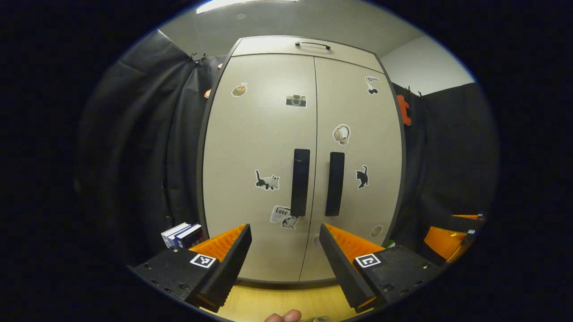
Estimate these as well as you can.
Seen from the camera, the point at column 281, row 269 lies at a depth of 28.7 cm.
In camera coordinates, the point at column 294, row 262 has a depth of 28.7 cm.
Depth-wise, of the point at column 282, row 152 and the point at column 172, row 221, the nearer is the point at column 282, row 152.
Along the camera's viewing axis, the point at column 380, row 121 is 29.5 cm out.
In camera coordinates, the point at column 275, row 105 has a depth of 28.6 cm.
